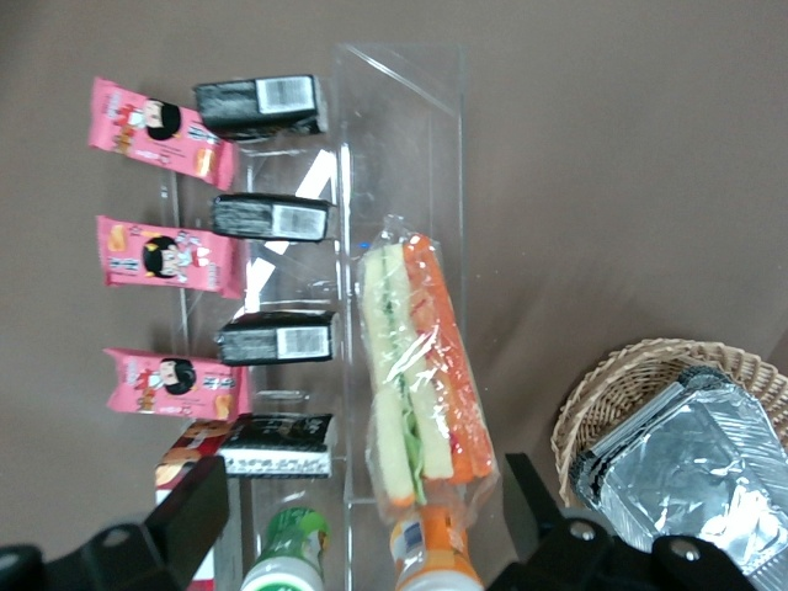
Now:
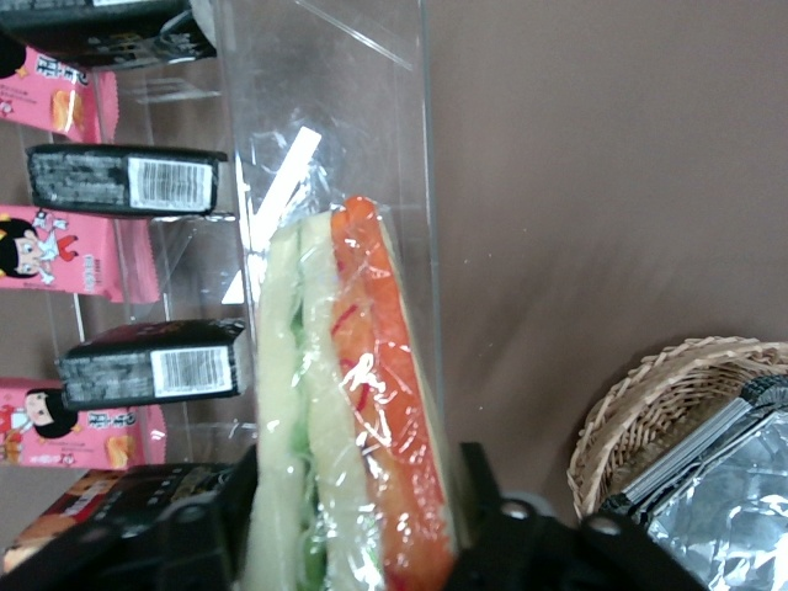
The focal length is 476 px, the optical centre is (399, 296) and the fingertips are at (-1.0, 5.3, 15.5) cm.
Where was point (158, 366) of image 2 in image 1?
[282, 338]
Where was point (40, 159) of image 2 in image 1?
[219, 204]
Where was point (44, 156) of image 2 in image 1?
[223, 203]
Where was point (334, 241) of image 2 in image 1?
[406, 262]
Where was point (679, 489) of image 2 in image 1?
[629, 445]
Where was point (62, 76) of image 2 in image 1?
[204, 139]
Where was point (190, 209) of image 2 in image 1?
[310, 238]
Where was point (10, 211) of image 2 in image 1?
[161, 230]
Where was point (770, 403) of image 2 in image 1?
[697, 385]
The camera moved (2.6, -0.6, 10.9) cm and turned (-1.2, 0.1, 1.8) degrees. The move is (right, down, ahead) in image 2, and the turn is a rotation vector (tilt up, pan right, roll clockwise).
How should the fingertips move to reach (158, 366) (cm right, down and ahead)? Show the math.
Same point in image 1: (282, 338)
Lens distortion: small
Without the rotation = (282, 338) rotated by (1.2, -0.1, -1.8) degrees = (283, 332)
Shift in x = 283 - 158 = 125 px
Pixels from centre = 283 - 399 = -116 px
Depth = (focal length * move right - pixels from centre * move ahead) / shift = (476 * 2.6 - (-116) * 10.9) / 125 = (1237.6 - (-1264.4)) / 125 = 2502 / 125 = 20.0 cm
Right of the camera = (x - centre x) * depth / focal length = (158 - 399) * 20.0 / 476 = -10.1 cm
Down from the camera = (y - centre y) * depth / focal length = (366 - 296) * 20.0 / 476 = 2.9 cm
From the fingertips = (right, down, depth) - fingertips = (-10.1, 2.9, 20.0) - (-1.0, 5.3, 15.5) = (-9.1, -2.4, 4.5) cm
Between the fingers? no
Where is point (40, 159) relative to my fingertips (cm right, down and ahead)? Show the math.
Same point in image 1: (219, 204)
Lens distortion: small
Without the rotation = (219, 204) rotated by (1.2, -0.1, -1.8) degrees = (214, 199)
Shift in x = 214 - 40 = 174 px
Pixels from centre = 214 - 399 = -185 px
Depth = (focal length * move right - pixels from centre * move ahead) / shift = (476 * 2.6 - (-185) * 10.9) / 174 = (1237.6 - (-2016.5)) / 174 = 3254.1 / 174 = 18.7 cm
Right of the camera ≈ -14.3 cm
Down from the camera ≈ -5.4 cm
From the fingertips = (right, down, depth) - fingertips = (-14.3, -5.4, 18.7) - (-1.0, 5.3, 15.5) = (-13.3, -10.7, 3.2) cm
Between the fingers? no
